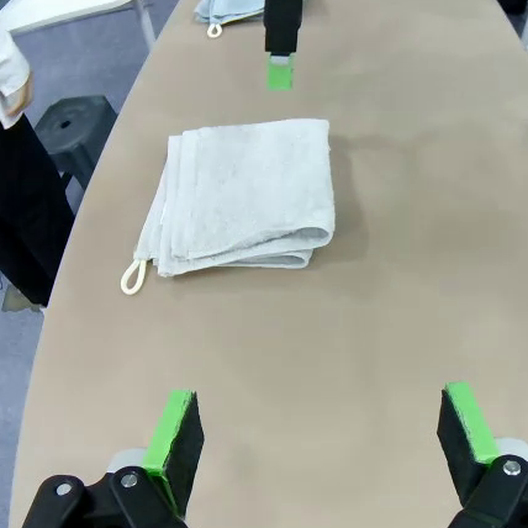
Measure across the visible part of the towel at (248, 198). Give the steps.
Physical size ≈ 19.4 cm
Edge pixels: (149, 214), (330, 186)
Size in the image = √((330 − 149)² + (214 − 186)²) = 183 px
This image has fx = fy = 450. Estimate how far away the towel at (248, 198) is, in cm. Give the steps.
Depth = focal length × physical size / size in the image = 450 × 19.4 / 183 = 47.7 cm
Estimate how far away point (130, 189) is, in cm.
46.8
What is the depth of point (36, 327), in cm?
133.7
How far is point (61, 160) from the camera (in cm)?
117.8
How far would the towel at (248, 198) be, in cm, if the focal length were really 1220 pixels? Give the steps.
Depth = focal length × physical size / size in the image = 1220 × 19.4 / 183 = 129.3 cm
